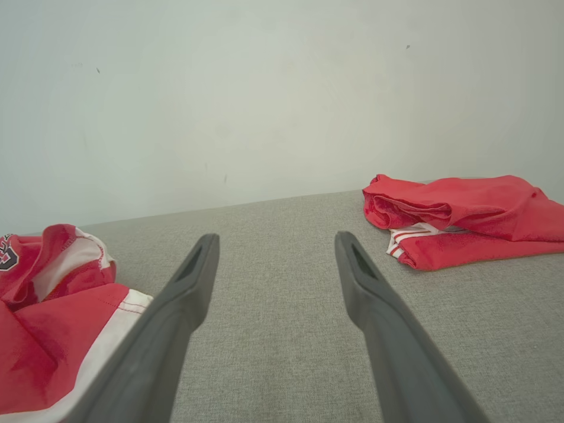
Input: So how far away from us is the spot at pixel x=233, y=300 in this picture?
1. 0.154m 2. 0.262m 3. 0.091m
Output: 2
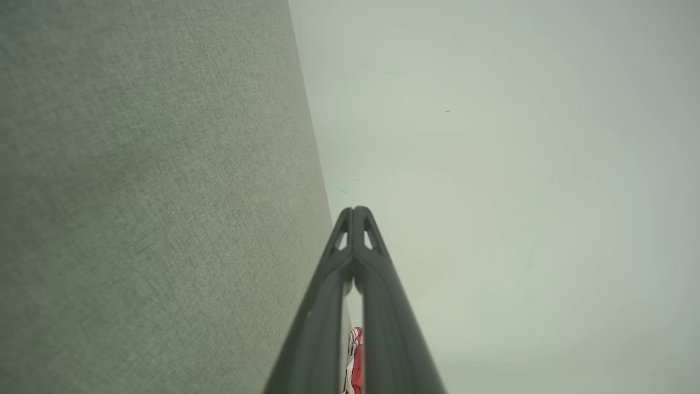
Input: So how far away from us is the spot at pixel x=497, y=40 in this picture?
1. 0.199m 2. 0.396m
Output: 2
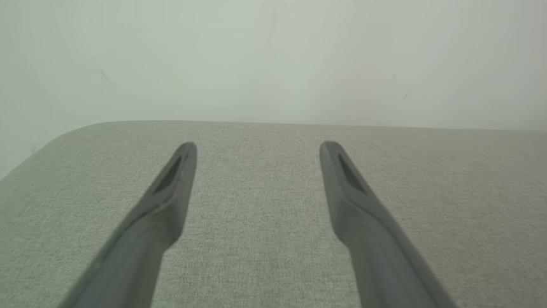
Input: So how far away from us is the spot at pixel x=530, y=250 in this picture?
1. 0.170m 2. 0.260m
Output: 2
